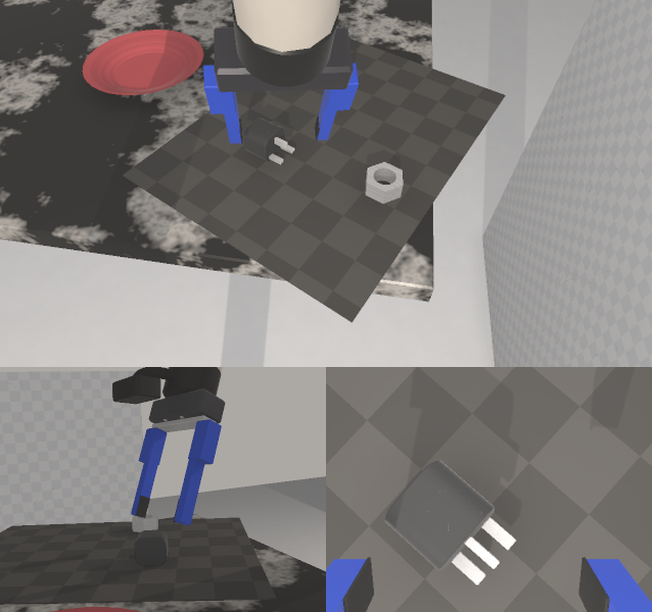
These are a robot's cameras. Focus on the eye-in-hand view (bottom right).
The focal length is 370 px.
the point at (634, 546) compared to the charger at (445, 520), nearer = the charger at (445, 520)
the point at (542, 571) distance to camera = 19 cm
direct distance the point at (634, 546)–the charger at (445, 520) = 10 cm
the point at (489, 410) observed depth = 20 cm
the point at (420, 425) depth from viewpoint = 20 cm
